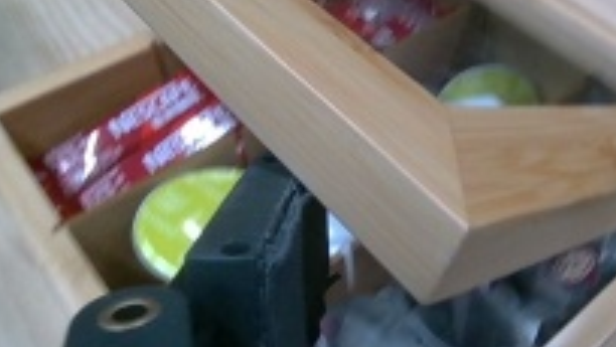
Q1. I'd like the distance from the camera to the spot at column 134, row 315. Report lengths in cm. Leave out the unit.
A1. 7.2

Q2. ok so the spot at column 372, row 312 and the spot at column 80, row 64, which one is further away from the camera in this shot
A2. spot at column 80, row 64

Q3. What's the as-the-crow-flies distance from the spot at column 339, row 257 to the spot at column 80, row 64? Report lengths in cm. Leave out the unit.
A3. 14.7

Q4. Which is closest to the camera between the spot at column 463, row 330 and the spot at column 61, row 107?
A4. spot at column 463, row 330

